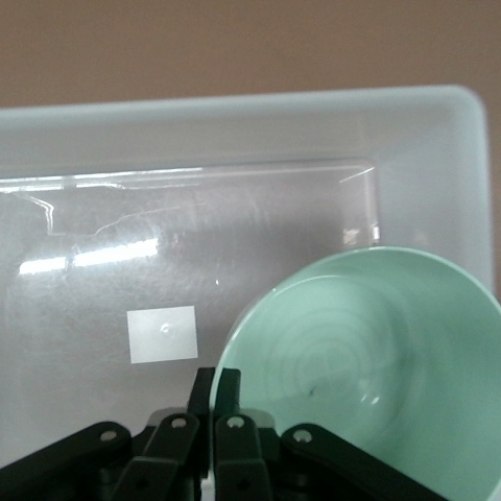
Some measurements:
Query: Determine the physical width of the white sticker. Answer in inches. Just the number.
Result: 1.8
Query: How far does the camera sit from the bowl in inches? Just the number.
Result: 7.8
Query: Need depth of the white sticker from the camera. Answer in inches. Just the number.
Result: 11.0
